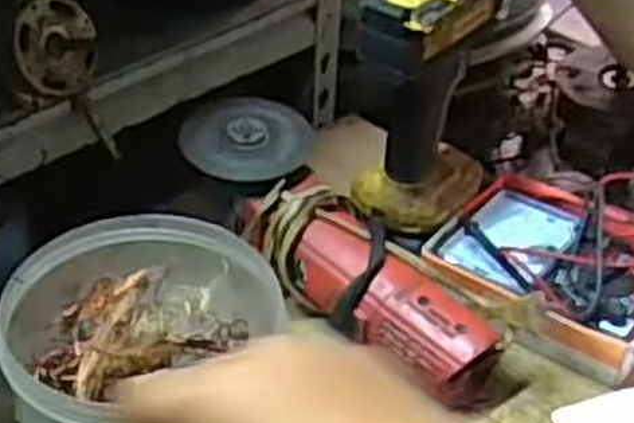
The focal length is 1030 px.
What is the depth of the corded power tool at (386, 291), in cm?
70.8
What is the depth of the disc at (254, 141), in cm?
75.7
